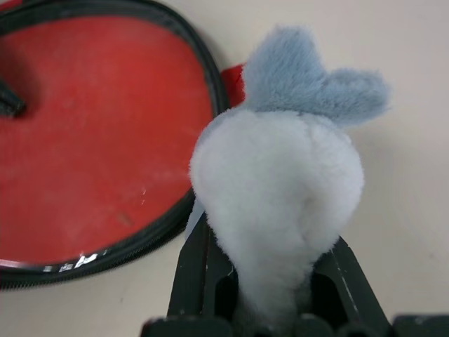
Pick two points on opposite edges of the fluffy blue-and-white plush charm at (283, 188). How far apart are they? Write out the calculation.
Physical span ≈ 4.1 cm
Opposite edges: (195, 146), (348, 219)
Span in pixels = √((348 − 195)² + (219 − 146)²) = 170 px
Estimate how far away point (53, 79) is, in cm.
18.4
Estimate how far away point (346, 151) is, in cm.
6.3
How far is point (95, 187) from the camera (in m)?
0.168
